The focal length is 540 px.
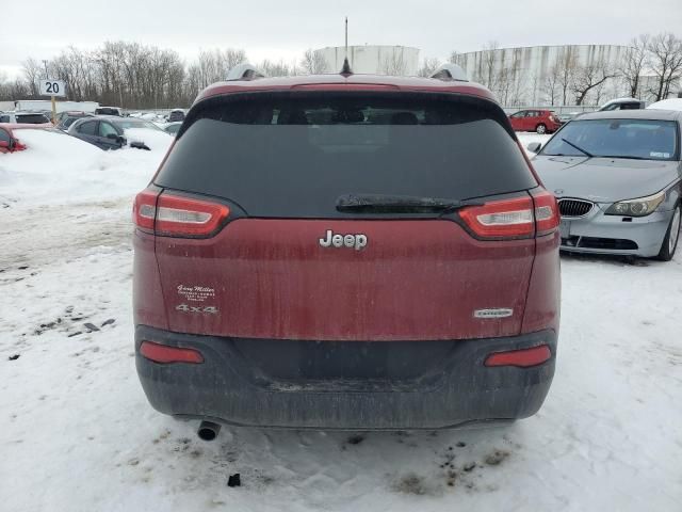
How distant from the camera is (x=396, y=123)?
2.20 metres

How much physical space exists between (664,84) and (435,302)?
71675mm

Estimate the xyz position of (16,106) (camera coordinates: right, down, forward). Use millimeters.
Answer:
(-39713, -18324, 66125)

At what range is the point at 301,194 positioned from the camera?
6.77 feet

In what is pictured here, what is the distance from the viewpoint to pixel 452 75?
9.25ft

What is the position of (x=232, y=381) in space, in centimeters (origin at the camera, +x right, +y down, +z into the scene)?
(-43, 50, 215)

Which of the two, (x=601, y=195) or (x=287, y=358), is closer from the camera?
(x=287, y=358)

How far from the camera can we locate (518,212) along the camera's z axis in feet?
6.88

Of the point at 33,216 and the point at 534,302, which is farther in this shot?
the point at 33,216

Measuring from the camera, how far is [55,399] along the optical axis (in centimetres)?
323

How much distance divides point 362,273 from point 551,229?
0.80m

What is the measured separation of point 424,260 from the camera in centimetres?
204

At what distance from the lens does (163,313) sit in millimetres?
2191

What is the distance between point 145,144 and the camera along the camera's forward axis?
63.4 ft

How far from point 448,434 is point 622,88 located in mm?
82118

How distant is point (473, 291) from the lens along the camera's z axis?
2.08m

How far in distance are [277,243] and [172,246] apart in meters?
0.43

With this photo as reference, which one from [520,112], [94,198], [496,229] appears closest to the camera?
[496,229]

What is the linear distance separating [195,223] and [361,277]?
2.22 ft

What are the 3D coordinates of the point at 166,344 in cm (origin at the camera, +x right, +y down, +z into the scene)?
(-71, 36, 219)

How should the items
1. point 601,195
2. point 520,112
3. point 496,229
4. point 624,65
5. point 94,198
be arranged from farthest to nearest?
point 624,65, point 520,112, point 94,198, point 601,195, point 496,229

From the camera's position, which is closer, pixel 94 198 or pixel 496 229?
pixel 496 229

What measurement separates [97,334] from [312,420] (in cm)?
268
